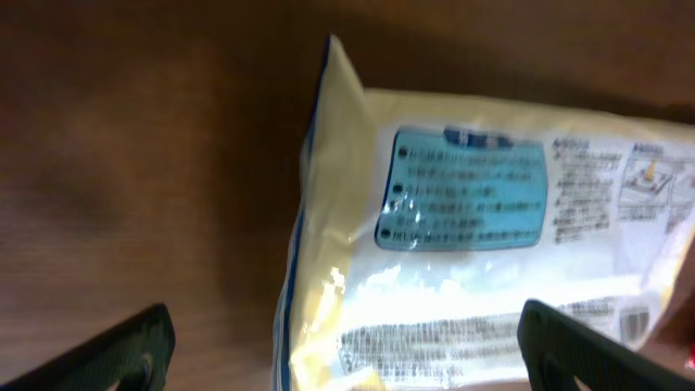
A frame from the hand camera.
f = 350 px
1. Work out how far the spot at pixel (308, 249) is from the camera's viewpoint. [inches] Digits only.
4.1
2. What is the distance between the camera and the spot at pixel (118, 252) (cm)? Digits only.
11.7
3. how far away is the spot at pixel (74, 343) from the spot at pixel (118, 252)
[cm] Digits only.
3.6
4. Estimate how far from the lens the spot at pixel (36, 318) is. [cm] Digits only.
11.4
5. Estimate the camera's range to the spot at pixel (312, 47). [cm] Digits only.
12.0
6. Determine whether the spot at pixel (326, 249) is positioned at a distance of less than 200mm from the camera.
yes
